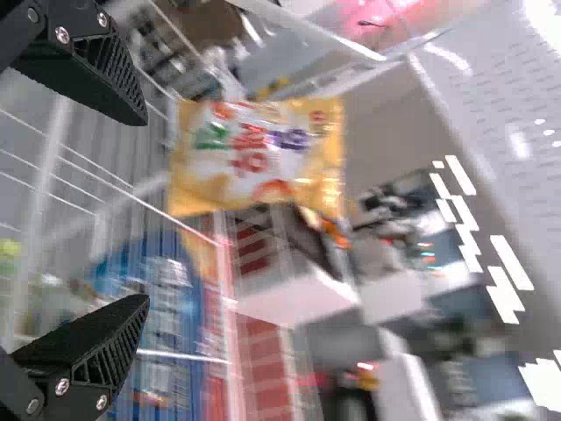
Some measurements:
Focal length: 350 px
Query: For this image, determine the depth of the point at 479,59. (Unit: inches) Tell me briefly.
Result: Looks like 16.6 inches.
Query: How far off is the point at 314,155 from whoever took this picture? (Unit: inches) Tell me briefly.
Result: It's 17.3 inches away.
Query: Given 30 inches, is the point at 506,24 nearer the camera than that?
Result: yes
Query: what depth is the point at 458,33 at
(Unit: inches) Tell me briefly.
Result: The point at 458,33 sits about 17.7 inches away.
Query: what is distance of the point at 239,152 to the camera
(Unit: inches) Tell me briefly.
Result: About 17.3 inches from the camera.
Query: What is the distance between the camera and the point at 236,167? (Unit: inches) Tell me briefly.
Result: Around 17.1 inches.
